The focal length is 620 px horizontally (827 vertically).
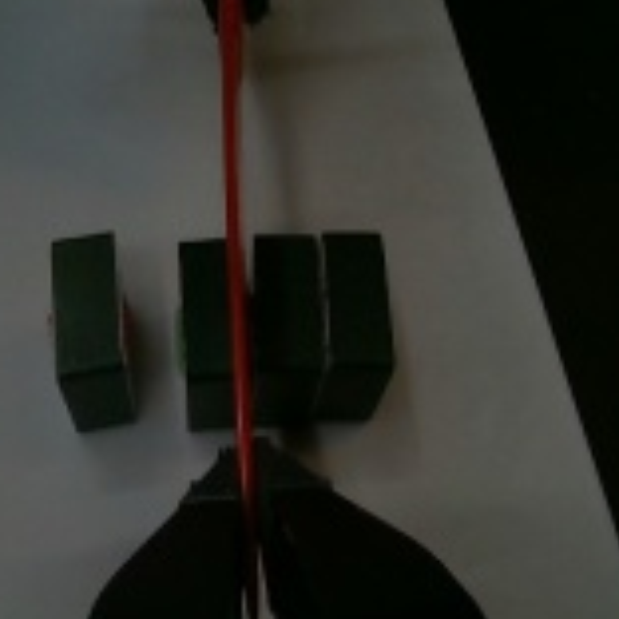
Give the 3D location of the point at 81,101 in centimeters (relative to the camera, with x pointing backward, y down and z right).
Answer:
(-24.4, -6.2, -9.1)

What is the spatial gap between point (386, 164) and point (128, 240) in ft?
0.341

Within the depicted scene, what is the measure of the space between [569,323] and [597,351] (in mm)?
12

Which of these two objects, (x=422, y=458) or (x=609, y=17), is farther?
(x=609, y=17)

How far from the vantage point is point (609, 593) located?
214 millimetres

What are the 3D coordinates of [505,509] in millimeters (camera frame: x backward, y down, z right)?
(-218, 52, 67)

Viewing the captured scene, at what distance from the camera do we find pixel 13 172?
228 mm

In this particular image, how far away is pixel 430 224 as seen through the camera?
251 millimetres

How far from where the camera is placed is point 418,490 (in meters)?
0.215

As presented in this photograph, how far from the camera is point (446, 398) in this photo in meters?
0.228

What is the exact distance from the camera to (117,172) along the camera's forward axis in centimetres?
23.6

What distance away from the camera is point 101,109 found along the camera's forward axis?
24.4 centimetres

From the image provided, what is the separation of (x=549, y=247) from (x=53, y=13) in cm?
21.3

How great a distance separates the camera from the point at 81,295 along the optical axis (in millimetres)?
175

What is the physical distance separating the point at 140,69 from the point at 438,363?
146 mm
